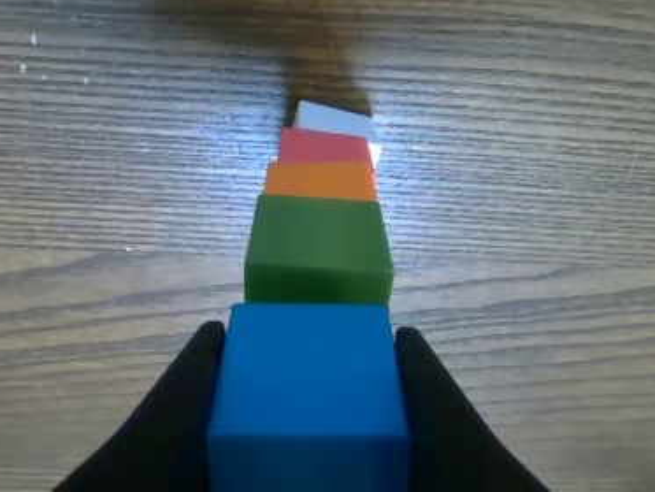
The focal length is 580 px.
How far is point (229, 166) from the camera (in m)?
0.203
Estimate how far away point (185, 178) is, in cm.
20.5
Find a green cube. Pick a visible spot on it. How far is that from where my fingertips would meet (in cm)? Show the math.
Where the fingertips would meet: pixel (308, 358), depth ≈ 9.9 cm
Green cube: pixel (318, 252), depth ≈ 10.3 cm
Ahead = object depth − fingertip depth = 10.3 − 9.9 = 0.4 cm
Right of the fingertips ≈ 0.2 cm
Down from the fingertips ≈ -1.8 cm
Straight-line distance = √(ahead² + right² + down²) = √(0.4² + 0.2² + (-1.8)²) = 1.9 cm
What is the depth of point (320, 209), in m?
0.115
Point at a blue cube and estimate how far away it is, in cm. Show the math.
Location: (306, 427)
Opposite edges: (215, 397), (401, 397)
Size in pixels = 401 − 215 = 186 px
Real size ≈ 2.4 cm
Distance = focal length × real size / size in pixels = 580 × 2.4 / 186 = 7.5 cm
